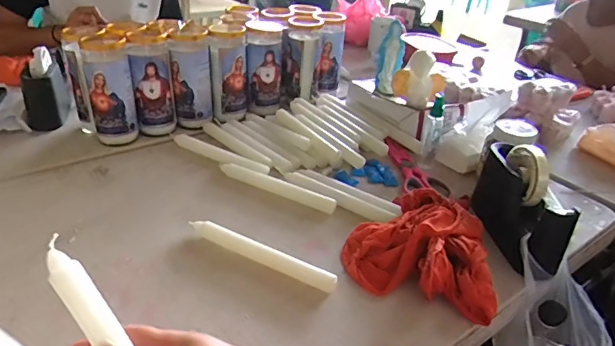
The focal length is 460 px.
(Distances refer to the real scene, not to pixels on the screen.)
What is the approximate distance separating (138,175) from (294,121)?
30.2 cm

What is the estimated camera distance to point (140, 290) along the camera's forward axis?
0.537 meters

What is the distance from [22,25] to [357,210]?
129.5 centimetres

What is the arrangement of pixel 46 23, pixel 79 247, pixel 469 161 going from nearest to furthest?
1. pixel 79 247
2. pixel 469 161
3. pixel 46 23

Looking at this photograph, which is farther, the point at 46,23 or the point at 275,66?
the point at 46,23

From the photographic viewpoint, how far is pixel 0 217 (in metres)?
0.651

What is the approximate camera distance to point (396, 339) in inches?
19.54

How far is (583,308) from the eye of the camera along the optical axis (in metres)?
0.602

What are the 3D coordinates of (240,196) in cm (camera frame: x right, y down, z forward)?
(-10.4, 3.6, 70.7)

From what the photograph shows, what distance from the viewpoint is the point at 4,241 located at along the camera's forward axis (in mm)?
605

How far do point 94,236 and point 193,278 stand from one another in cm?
16.4

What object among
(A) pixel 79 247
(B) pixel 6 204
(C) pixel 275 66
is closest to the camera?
(A) pixel 79 247

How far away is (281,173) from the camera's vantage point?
0.748 metres

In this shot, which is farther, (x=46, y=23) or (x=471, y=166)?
(x=46, y=23)

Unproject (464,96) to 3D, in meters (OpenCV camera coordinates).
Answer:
(0.374, -0.183, 1.084)

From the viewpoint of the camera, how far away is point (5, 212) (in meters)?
0.660

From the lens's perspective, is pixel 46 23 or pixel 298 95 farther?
pixel 46 23

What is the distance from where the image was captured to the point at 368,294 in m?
0.548

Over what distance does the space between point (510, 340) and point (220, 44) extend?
2.315 feet

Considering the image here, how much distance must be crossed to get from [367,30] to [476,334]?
1196mm

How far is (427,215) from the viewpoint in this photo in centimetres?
62.0

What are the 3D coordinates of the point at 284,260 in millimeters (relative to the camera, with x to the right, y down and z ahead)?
(-28, 109, 569)

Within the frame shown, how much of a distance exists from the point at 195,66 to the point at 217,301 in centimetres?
50.5
